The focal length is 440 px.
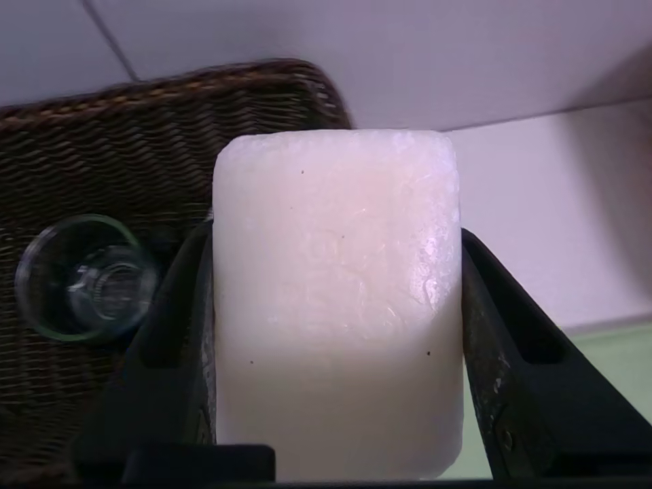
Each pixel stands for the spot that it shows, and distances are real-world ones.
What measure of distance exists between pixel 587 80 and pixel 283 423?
33.5 cm

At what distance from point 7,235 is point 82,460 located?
0.314 metres

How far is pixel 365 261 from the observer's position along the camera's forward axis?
0.105m

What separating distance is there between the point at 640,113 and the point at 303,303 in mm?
367

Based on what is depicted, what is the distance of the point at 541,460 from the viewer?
7.3 centimetres

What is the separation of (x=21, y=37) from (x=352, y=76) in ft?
0.585

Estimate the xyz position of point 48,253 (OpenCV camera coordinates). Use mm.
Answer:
(-169, 6, 256)

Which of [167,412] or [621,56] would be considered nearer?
[167,412]

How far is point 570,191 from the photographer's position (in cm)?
33.1

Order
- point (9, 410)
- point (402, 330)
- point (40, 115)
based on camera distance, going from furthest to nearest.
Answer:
point (9, 410) > point (40, 115) > point (402, 330)

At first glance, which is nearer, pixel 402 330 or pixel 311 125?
pixel 402 330

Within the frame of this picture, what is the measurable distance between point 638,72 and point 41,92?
39.1 cm

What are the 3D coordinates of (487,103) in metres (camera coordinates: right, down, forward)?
(0.118, -0.103, 0.328)

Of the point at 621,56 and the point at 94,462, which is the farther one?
the point at 621,56

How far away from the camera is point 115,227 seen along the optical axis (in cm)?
25.3

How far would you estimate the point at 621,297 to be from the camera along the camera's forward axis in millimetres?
301

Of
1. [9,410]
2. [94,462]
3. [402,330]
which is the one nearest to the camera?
[94,462]

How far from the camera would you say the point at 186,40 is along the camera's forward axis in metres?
0.222

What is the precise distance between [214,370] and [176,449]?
0.039 meters

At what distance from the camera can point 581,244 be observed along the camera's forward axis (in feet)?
1.037

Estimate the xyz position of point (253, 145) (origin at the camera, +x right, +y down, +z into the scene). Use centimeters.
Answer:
(-1.8, -2.5, 10.9)

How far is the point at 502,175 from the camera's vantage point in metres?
0.338

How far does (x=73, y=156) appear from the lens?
0.256 metres
